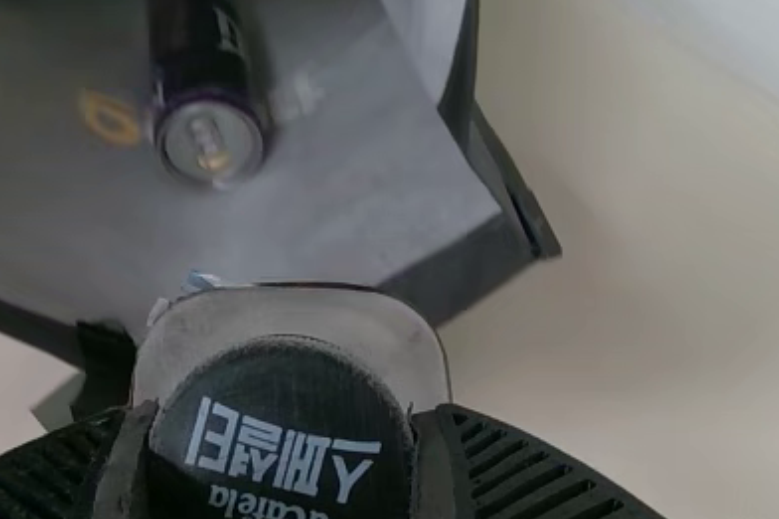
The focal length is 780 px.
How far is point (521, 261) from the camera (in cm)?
29.7
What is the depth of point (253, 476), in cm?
10.7
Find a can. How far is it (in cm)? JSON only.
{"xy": [209, 130], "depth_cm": 38.0}
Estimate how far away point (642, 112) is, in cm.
46.0
